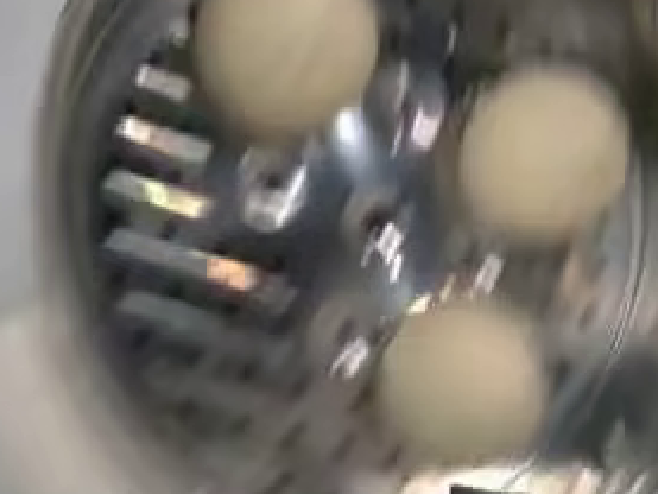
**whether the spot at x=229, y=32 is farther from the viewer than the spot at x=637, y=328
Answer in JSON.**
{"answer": false}

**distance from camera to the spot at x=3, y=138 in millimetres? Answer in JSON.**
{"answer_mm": 446}

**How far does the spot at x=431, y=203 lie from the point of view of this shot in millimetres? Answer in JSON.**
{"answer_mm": 370}

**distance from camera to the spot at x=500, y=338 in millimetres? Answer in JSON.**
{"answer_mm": 320}

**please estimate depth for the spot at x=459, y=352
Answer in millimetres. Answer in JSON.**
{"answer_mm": 315}

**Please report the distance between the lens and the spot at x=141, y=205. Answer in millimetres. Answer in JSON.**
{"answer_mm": 324}

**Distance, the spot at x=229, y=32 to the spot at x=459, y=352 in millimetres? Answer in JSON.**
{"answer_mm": 157}

